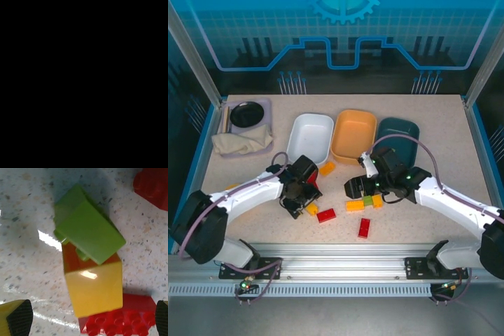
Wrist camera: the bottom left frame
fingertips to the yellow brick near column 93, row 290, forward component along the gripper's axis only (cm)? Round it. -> 1
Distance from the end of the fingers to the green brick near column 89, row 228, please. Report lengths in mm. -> 43
